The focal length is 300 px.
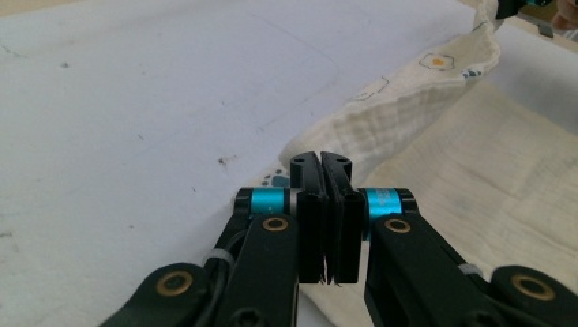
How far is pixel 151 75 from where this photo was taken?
0.784 ft

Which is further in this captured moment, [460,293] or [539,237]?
[539,237]

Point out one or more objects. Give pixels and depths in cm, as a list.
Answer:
- cloth [477,177]: 22.7 cm

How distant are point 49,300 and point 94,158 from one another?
0.270 feet

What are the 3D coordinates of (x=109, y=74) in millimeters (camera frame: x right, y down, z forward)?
(-142, -71, 232)

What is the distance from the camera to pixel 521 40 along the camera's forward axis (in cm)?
42.0

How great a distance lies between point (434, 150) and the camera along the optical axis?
238mm

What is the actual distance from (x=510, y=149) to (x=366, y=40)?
0.613ft

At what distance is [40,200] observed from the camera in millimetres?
159

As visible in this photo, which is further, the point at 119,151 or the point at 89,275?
the point at 119,151

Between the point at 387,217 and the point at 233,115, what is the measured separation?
6.77 inches

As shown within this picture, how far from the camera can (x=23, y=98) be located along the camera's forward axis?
0.203 metres

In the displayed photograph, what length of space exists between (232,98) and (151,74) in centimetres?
7.0

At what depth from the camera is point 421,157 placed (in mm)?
231

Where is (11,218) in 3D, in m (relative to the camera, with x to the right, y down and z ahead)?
(-0.143, 0.028, 0.151)

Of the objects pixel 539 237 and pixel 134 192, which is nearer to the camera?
pixel 134 192

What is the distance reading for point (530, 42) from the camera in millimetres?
418

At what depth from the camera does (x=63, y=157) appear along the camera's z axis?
0.586 ft
